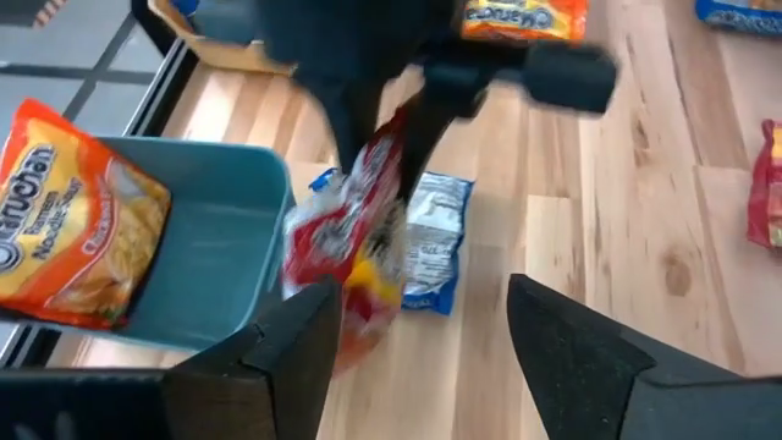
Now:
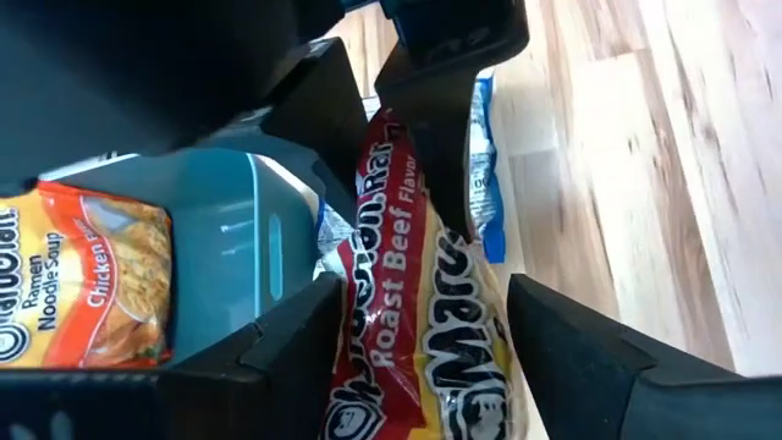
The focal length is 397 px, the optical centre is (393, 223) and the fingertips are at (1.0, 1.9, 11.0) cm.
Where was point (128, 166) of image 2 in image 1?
[153, 147]
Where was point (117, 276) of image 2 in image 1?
[113, 235]
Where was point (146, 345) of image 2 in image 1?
[109, 304]
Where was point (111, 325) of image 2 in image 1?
[92, 275]
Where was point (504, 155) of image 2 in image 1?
[467, 241]
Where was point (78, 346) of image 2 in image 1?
[57, 283]
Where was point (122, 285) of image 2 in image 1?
[115, 243]
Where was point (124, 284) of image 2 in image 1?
[116, 243]
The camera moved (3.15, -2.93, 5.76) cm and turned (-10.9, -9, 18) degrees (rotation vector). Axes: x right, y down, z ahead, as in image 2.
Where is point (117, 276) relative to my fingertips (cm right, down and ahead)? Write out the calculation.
In image 1: (113, 235)
Lens distortion: small
With the camera's turn undone = (113, 235) rotated by (10.9, 9, -18) degrees = (203, 232)
Disparity in x = 203 − 117 = 86 px
Pixels from centre = 203 − 393 = -190 px
Depth = (focal length × move right − pixels from centre × move ahead) ÷ disparity = (397 × 3.15 − (-190) × 5.76) ÷ 86 = (1250.55 − (-1094.4)) ÷ 86 = 2344.95 ÷ 86 = 27.3 cm
Right of the camera ≈ -19.2 cm
Down from the camera ≈ 3.7 cm
From the fingertips = (right, down, depth) − fingertips = (-19.2, 3.7, 27.3) − (1.0, 1.9, 11.0) = (-20.2, 1.8, 16.3) cm
If I closed now, would that point be between the fingertips? no
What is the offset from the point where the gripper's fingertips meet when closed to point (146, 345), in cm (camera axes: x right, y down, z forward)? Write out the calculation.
In image 1: (109, 304)
Lens distortion: small
With the camera's turn undone = (109, 304) rotated by (10.9, 9, -18) degrees = (224, 289)
Disparity in x = 224 − 146 = 78 px
Pixels from centre = 224 − 393 = -169 px
Depth = (focal length × move right − pixels from centre × move ahead) ÷ disparity = (397 × 3.15 − (-169) × 5.76) ÷ 78 = (1250.55 − (-973.44)) ÷ 78 = 2223.99 ÷ 78 = 28.5 cm
Right of the camera ≈ -18.0 cm
Down from the camera ≈ 8.9 cm
From the fingertips = (right, down, depth) − fingertips = (-18.0, 8.9, 28.5) − (1.0, 1.9, 11.0) = (-19.0, 7.0, 17.5) cm
If I closed now, would that point be between the fingertips? no
